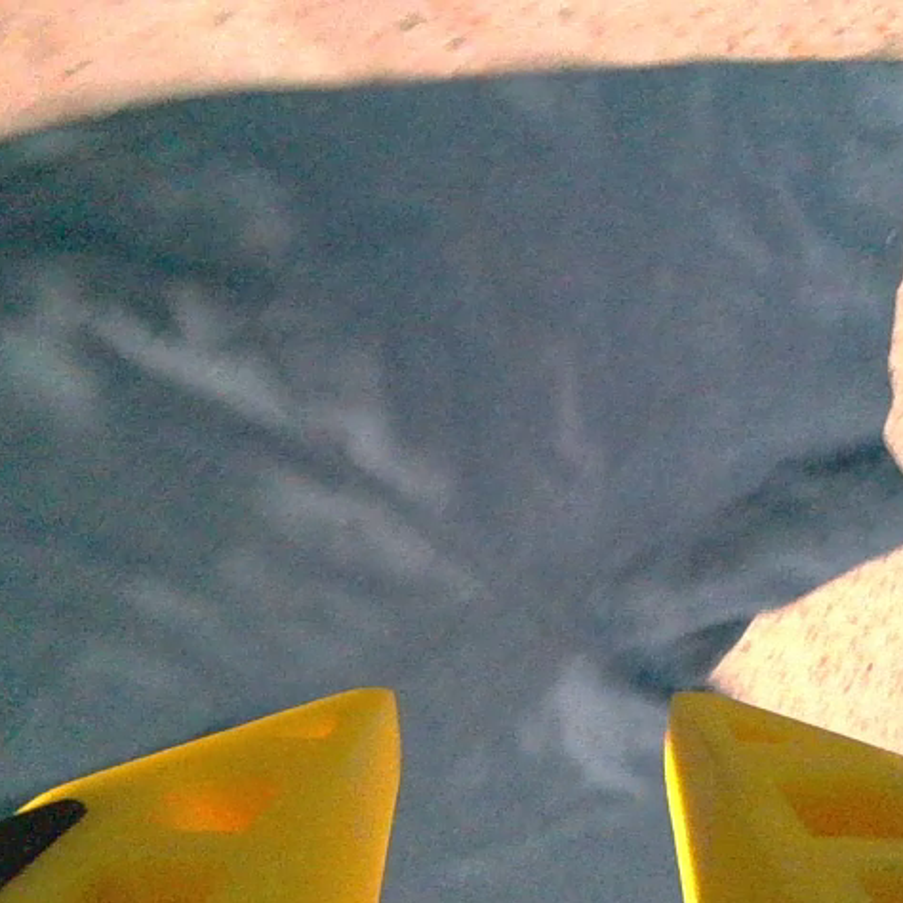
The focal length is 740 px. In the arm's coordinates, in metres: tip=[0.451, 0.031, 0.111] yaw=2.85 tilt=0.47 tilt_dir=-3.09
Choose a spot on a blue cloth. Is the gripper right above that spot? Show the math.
Blue cloth: at (408, 380)
Where the gripper would land: (355, 478)
Error right in the picture ≈ 0.015 m
Error up in the picture ≈ 0.023 m
Picture right, in the arm's axes = (cos(yaw), sin(yaw)) = (cos(2.85), sin(2.85)) = (-0.958, 0.287)
Picture up, in the arm's axes = (-sin(yaw), cos(yaw)) = (-0.287, -0.958)
Move = error right * picture right + error up * picture up = 0.015 * (-0.958, 0.287) + 0.023 * (-0.287, -0.958) = (-0.021, -0.018) m
Target = tip + move = (0.451, 0.031) + (-0.021, -0.018) = (0.430, 0.013) m
Length of the move = sqrt((-0.021)^2 + (-0.018)^2) = 0.028 m
Lined up (within 0.02 m)? 0.028 >= 0.02, so no
